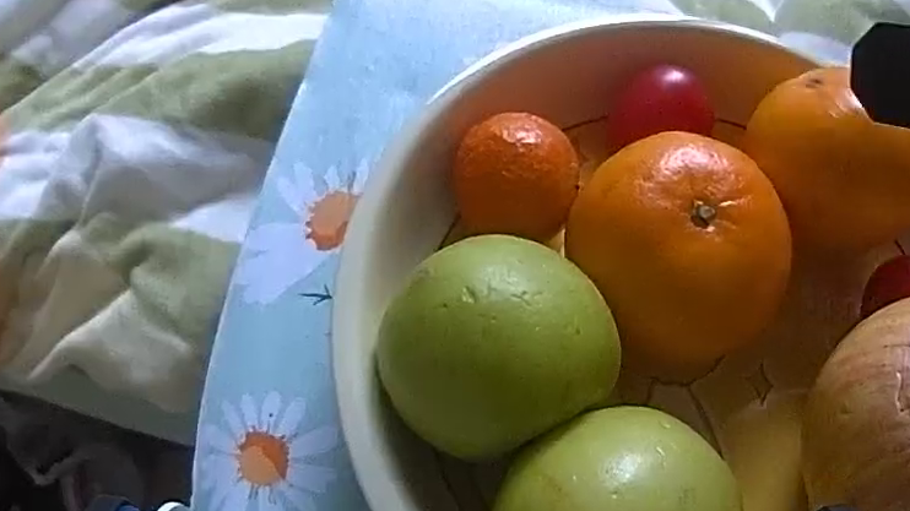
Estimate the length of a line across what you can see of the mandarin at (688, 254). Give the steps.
True size: about 5.6 cm
Edge pixels: (628, 145), (739, 345)
Size in the image = sqrt((739 - 628)^2 + (345 - 145)^2) = 229 px
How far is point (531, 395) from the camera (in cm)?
14.9
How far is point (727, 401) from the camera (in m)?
0.20
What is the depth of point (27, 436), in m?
0.61
